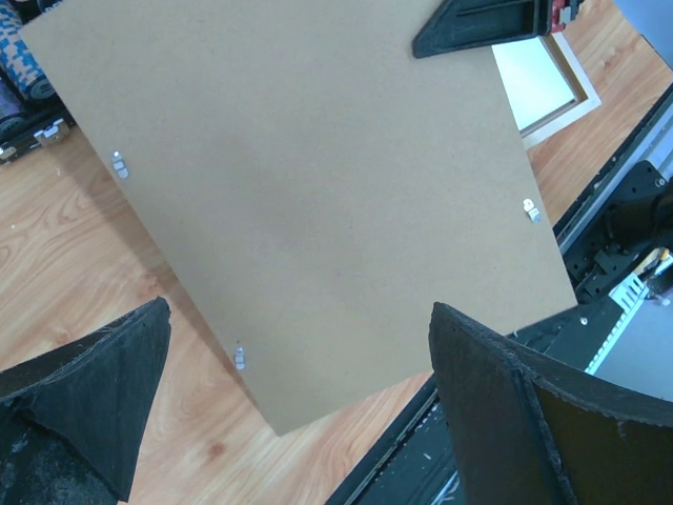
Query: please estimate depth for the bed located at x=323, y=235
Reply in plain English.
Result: This image doesn't seem to have a bed in it.
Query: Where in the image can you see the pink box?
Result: I'd need a view that shows the pink box, and this one doesn't.
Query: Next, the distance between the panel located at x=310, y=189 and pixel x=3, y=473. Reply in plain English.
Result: Looks like 31.1 centimetres.
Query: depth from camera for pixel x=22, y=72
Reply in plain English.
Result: Approximately 37.0 centimetres.
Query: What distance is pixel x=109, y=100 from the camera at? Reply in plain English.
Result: About 33.1 centimetres from the camera.
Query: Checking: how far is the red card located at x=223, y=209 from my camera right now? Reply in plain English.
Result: I don't see a red card.
